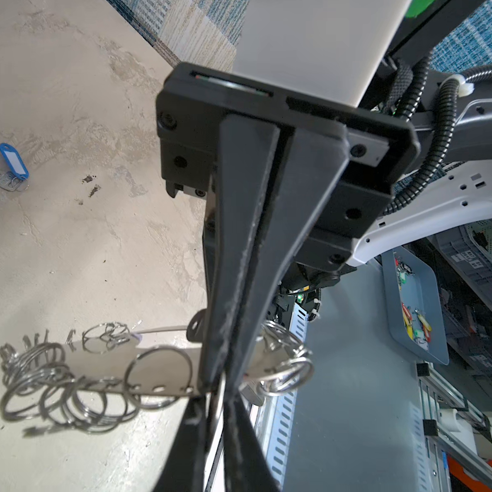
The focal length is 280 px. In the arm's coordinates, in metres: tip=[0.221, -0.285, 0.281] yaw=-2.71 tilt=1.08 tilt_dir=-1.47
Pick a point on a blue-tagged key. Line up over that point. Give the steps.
Blue-tagged key: at (13, 165)
Where the gripper would land: (75, 405)
Gap right in the picture ≈ -0.127 m
Gap up in the picture ≈ 0.238 m
Picture right, in the arm's axes = (cos(yaw), sin(yaw)) = (cos(-2.71), sin(-2.71)) = (-0.908, -0.418)
Picture up, in the arm's axes = (-sin(yaw), cos(yaw)) = (0.418, -0.908)
Move = gap right × picture right + gap up × picture up = -0.127 × (-0.908, -0.418) + 0.238 × (0.418, -0.908) = (0.215, -0.163) m
New position = tip + move = (0.221, -0.285) + (0.215, -0.163) = (0.436, -0.448) m
Distance to move = √(0.215² + (-0.163)²) = 0.270 m
Lined up already (within 0.02 m)? 0.270 ≥ 0.02, so no
